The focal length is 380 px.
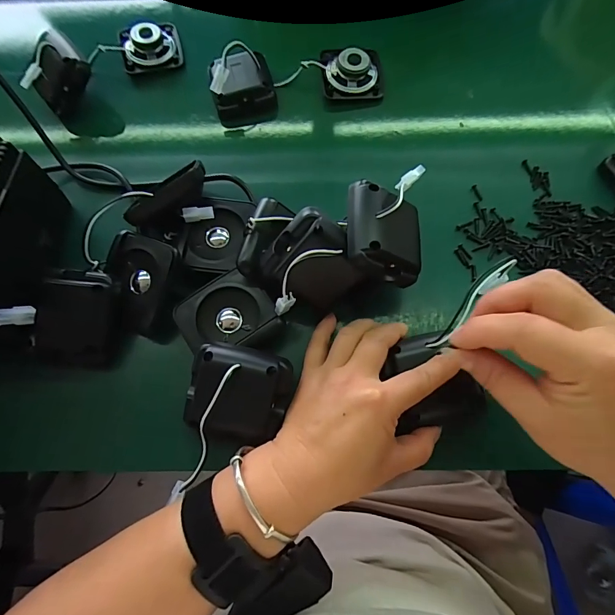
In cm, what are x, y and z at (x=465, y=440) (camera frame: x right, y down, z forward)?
(11.8, 10.0, 28.6)

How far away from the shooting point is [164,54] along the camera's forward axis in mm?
431

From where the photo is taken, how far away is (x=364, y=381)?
9.65 inches

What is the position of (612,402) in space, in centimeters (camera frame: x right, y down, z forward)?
(13.6, 4.3, 17.1)

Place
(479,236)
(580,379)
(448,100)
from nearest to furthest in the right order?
(580,379), (479,236), (448,100)

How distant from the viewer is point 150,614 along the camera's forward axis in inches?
8.01

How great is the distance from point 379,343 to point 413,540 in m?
0.239

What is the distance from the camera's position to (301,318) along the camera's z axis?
0.305 metres

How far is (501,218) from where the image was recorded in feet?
1.122

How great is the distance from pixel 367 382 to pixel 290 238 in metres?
0.113

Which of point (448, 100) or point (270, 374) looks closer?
point (270, 374)

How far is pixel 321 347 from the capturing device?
0.283 metres

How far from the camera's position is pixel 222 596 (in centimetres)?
21.1

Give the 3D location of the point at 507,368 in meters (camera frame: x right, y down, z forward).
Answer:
(0.106, 0.032, 0.203)

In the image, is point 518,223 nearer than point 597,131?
Yes

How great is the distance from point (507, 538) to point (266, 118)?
0.513 metres

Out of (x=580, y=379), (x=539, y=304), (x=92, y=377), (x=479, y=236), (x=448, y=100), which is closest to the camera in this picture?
(x=580, y=379)

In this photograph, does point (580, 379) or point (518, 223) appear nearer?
point (580, 379)

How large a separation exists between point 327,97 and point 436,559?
18.76 inches

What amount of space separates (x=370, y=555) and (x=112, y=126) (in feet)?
1.737

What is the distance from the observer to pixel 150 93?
0.429 m

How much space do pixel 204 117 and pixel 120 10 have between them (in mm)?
194

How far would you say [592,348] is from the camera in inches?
6.63
